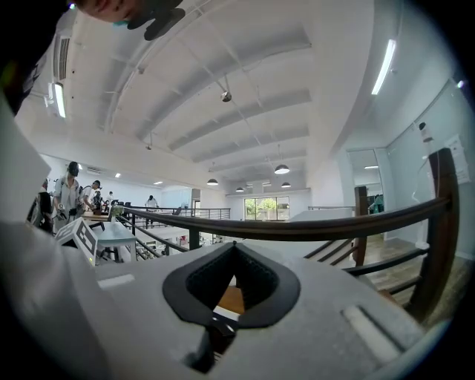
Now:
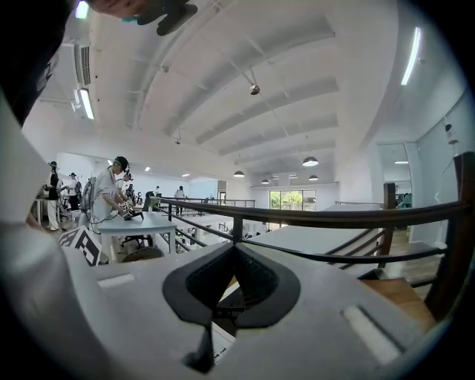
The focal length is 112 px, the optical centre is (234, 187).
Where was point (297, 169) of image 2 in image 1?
[270, 177]
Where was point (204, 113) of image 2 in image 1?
[177, 119]
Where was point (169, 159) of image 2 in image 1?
[140, 165]
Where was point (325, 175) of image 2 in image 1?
[297, 182]
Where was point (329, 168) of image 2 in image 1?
[300, 175]
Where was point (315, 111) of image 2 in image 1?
[287, 121]
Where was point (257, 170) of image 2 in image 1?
[231, 178]
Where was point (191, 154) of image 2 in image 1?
[163, 160]
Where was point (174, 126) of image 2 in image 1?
[147, 131]
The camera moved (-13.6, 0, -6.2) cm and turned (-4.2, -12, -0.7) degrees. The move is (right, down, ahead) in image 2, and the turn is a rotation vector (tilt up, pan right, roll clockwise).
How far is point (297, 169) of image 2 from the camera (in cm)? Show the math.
Match in image 1: (270, 177)
Lens distortion: too large to triangulate
Depth by eye ≈ 570.2 cm
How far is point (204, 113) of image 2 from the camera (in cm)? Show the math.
Match in image 1: (177, 119)
Lens distortion: too large to triangulate
Depth by eye ≈ 317.1 cm
